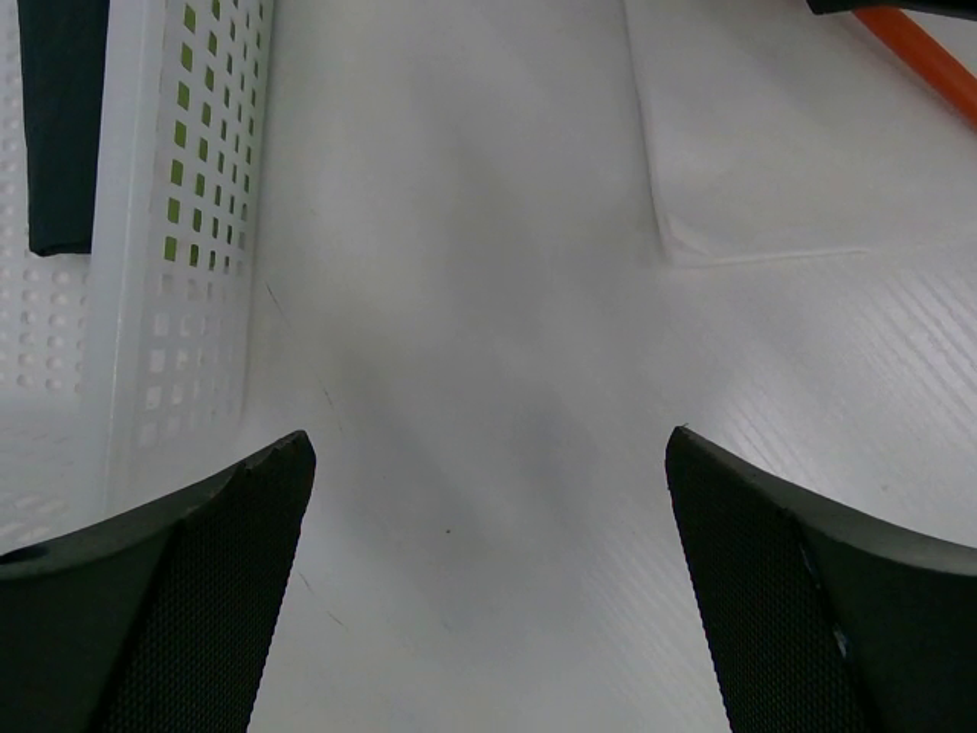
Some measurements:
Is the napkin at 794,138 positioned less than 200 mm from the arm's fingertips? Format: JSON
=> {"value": true}
